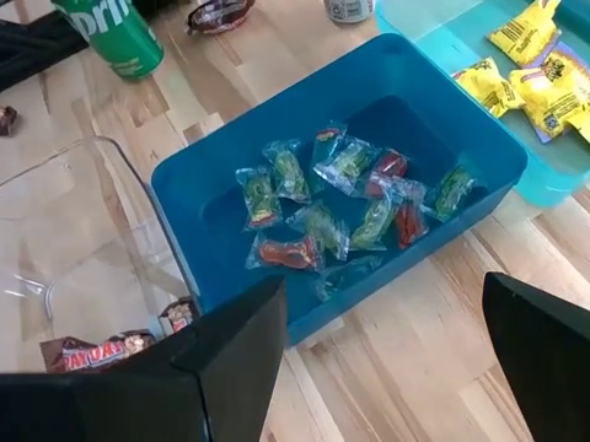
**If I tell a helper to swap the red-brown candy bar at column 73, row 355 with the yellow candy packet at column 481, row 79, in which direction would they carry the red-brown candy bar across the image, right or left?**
right

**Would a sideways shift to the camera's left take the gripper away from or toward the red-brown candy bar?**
toward

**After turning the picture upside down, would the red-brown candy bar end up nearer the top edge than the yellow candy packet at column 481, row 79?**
yes

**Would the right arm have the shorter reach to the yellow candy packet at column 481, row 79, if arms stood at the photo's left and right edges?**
yes

